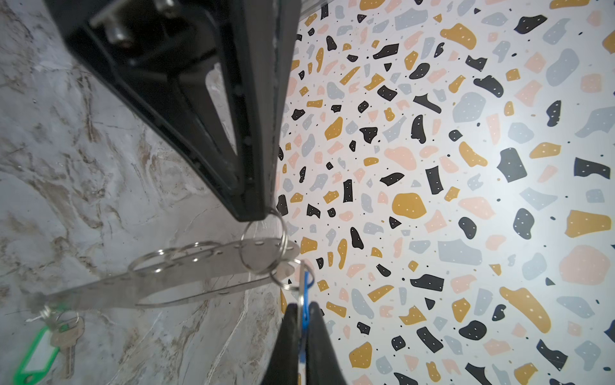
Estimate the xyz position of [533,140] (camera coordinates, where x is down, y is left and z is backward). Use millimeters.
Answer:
(-85, -421, -391)

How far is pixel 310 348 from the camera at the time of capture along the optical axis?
68 millimetres

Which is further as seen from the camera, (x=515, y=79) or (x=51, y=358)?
(x=515, y=79)

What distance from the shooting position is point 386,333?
45.8 centimetres

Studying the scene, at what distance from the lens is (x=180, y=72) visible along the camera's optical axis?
0.268 ft

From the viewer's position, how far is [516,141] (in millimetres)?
401

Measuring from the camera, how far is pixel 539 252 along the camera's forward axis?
37.0 cm

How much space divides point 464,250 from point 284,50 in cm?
49.2

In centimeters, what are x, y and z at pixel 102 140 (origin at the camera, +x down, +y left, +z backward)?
(-6.0, 25.5, -27.5)

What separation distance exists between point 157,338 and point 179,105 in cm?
34.0

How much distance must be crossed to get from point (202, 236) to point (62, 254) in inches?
6.72

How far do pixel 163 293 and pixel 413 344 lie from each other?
46.8 centimetres

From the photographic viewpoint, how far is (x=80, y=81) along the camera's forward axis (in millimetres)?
264

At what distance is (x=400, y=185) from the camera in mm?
483

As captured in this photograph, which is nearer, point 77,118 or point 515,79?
point 77,118

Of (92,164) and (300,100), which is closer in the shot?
(92,164)

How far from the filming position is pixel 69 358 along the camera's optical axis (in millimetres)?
221

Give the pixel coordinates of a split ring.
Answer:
[285,237]
